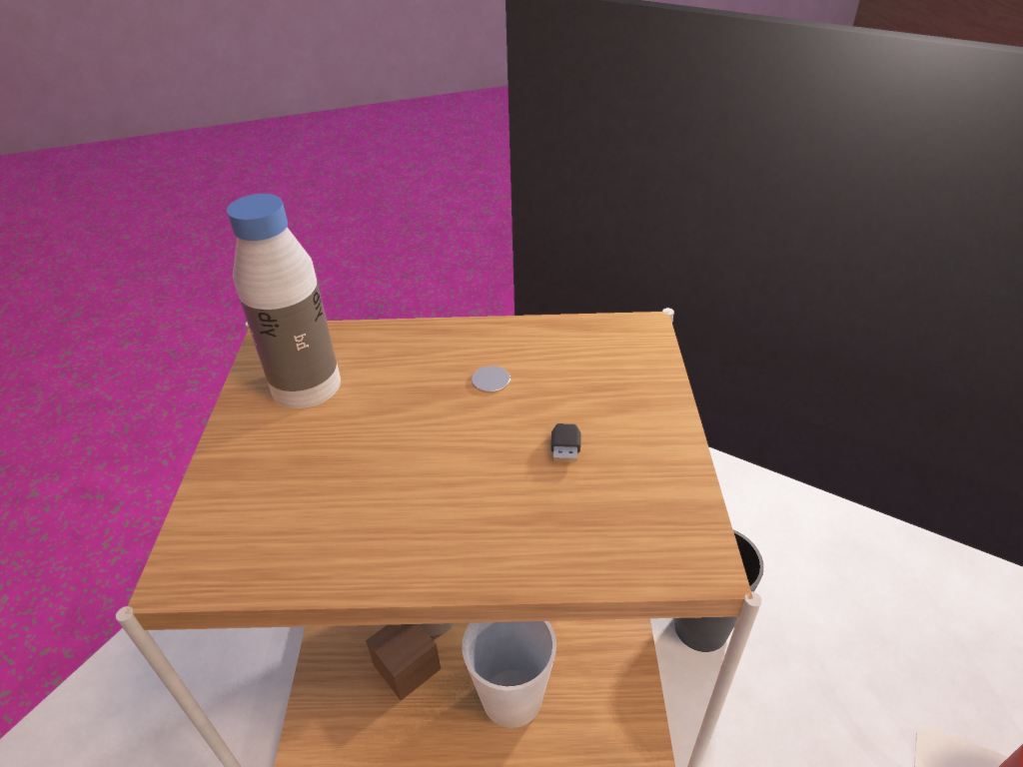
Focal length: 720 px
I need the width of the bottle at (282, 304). Roughly 4.5 centimetres.
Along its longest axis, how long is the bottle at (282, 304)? Roughly 13.6 centimetres.
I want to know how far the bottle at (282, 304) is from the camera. Roughly 41.7 centimetres.
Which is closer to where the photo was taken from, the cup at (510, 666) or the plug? The plug.
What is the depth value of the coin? Roughly 48.4 centimetres.
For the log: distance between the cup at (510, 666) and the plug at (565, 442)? Roughly 27.8 centimetres.
